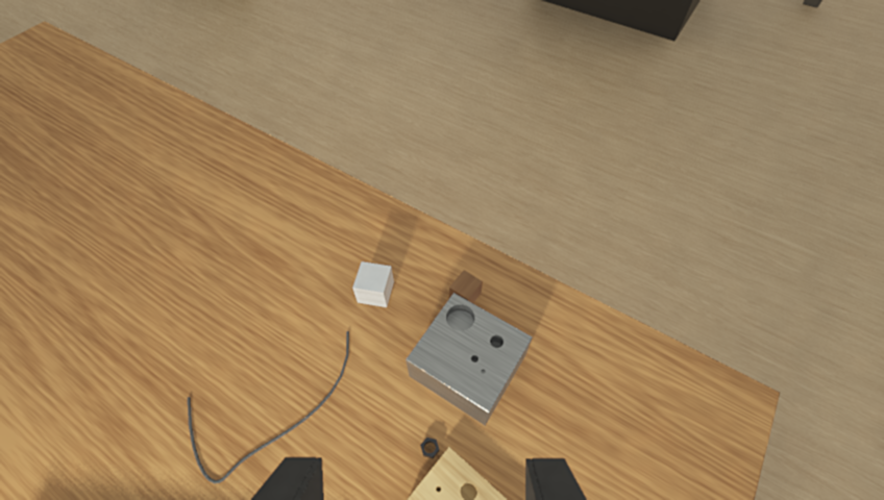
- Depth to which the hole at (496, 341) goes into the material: 17 millimeters
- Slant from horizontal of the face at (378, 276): 0°
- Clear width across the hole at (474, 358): 7 millimeters
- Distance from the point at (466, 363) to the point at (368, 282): 141 millimeters
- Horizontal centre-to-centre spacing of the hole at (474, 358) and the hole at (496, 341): 28 millimeters
